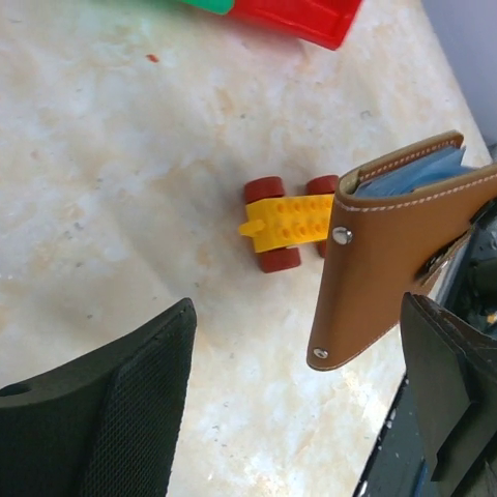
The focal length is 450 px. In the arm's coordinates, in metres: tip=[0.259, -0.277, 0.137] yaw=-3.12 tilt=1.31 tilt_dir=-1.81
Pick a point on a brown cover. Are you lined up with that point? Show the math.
Brown cover: at (402, 227)
Spot straight below the gripper: (139, 340)
Gap right in the picture ≈ 0.024 m
Gap up in the picture ≈ 0.027 m
Picture right, in the arm's axes = (cos(yaw), sin(yaw)) = (cos(-3.12), sin(-3.12)) = (-1.000, -0.022)
Picture up, in the arm's axes = (-sin(yaw), cos(yaw)) = (0.022, -1.000)
Move = gap right · picture right + gap up · picture up = 0.024 · (-1.000, -0.022) + 0.027 · (0.022, -1.000) = (-0.023, -0.028) m
Target = tip + move = (0.259, -0.277) + (-0.023, -0.028) = (0.236, -0.305) m
Distance to move = √((-0.023)² + (-0.028)²) = 0.036 m
Lined up (within 0.02 m)? 0.036 ≥ 0.02, so no
